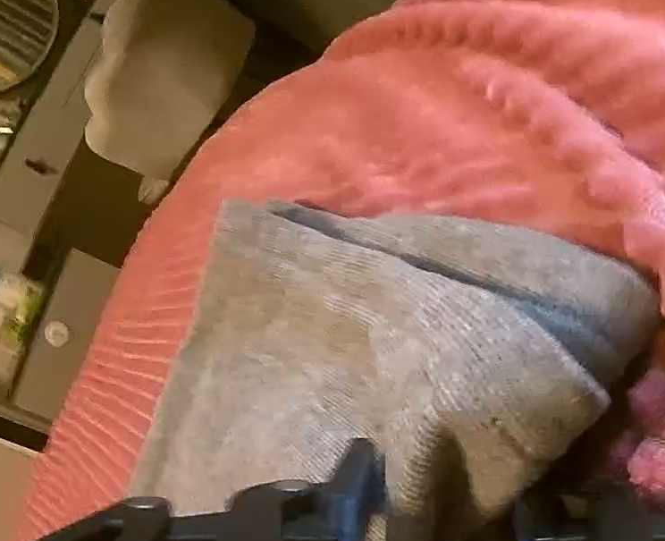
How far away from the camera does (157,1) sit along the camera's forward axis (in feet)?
4.32

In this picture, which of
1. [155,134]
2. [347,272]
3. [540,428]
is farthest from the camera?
[155,134]

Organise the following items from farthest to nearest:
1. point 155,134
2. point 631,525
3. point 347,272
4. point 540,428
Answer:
1. point 155,134
2. point 347,272
3. point 540,428
4. point 631,525

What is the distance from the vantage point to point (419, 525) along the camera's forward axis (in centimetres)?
12.9

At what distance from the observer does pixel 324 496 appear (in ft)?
0.33

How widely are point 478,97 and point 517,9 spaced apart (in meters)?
0.04

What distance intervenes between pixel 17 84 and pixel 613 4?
1.97m

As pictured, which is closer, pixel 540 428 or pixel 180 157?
pixel 540 428

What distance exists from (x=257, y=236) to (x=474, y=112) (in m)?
0.08

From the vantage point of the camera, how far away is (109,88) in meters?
1.32

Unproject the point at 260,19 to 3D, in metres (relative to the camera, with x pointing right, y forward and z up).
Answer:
(-0.196, 1.586, 0.632)

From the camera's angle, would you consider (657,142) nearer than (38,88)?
Yes

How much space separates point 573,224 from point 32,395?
161.0 centimetres

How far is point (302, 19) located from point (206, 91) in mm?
397

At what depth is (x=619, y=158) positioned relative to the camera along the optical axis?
142mm

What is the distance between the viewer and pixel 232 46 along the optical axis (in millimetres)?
1461

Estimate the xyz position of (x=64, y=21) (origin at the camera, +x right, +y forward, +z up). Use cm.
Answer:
(-84.6, 182.6, 76.1)

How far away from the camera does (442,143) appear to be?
22.0 cm

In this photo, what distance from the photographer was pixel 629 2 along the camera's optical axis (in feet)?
0.54

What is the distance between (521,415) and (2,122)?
194.2 cm

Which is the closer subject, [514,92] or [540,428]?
[540,428]

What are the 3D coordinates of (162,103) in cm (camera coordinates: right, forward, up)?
(-38.1, 139.5, 36.6)

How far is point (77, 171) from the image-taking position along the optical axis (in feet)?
5.11
